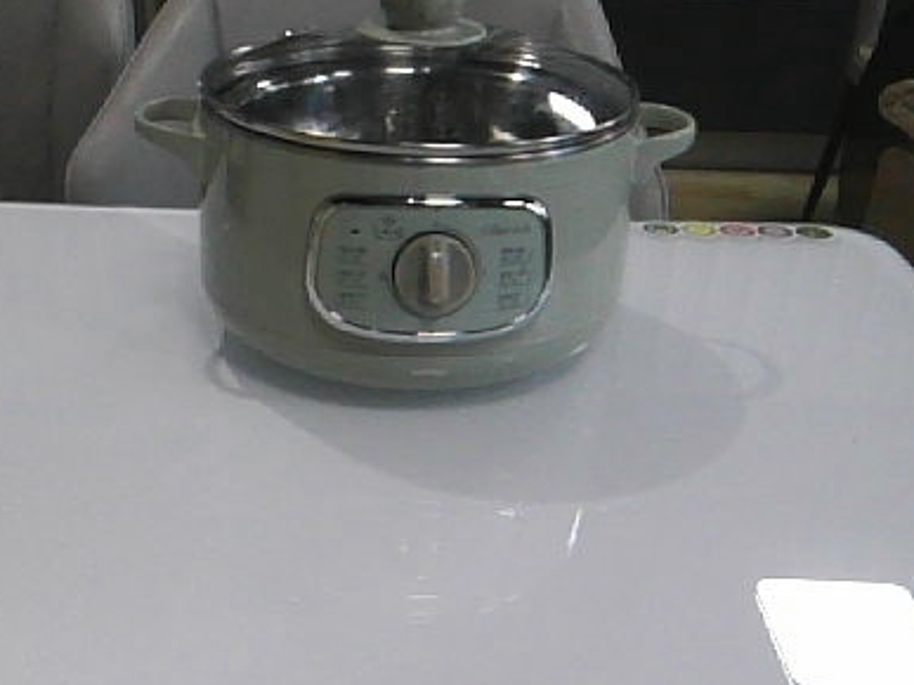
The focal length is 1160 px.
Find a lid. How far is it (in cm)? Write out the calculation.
Pixel: (431, 93)
Opposite edges: (218, 59), (633, 115)
Size in pixels = √((633 − 218)² + (115 − 59)²) = 419 px
Actual size ≈ 22.7 cm
Distance = focal length × actual size ÷ size in pixels = 1160 × 22.7 ÷ 419 = 62.8 cm
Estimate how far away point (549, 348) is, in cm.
60.6
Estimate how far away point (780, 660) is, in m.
0.453
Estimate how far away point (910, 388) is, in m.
0.661
